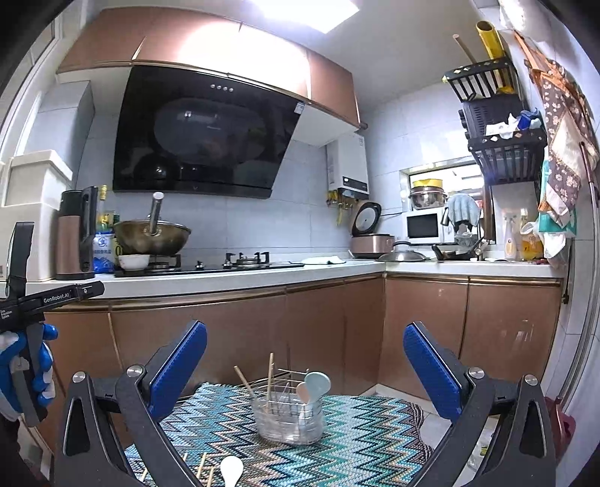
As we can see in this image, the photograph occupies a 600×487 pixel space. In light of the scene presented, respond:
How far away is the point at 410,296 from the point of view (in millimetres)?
1025

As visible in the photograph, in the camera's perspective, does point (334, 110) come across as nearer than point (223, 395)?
No

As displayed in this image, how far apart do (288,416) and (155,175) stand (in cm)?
109.2

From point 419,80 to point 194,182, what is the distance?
177.2 centimetres

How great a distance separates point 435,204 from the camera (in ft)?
4.630

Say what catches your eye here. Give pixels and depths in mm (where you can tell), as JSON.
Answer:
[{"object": "pale blue-green spoon", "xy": [318, 383], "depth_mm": 377}, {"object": "wire rack insert", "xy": [288, 420]}]

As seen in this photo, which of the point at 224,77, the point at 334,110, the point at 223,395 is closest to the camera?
the point at 223,395

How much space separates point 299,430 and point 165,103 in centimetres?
115.4

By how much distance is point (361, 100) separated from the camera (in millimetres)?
1668

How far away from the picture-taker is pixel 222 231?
1196mm

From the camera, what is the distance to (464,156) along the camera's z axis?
1.207 m

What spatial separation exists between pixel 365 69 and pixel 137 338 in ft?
6.472

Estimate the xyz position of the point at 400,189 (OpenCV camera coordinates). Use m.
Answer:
(0.731, -0.504, 1.635)

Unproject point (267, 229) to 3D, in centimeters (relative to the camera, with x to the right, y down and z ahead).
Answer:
(-22.7, -15.3, 137.2)

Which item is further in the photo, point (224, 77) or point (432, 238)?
point (432, 238)

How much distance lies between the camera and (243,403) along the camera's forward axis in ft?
1.676

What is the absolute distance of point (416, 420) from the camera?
399mm

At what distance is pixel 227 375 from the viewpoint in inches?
25.12
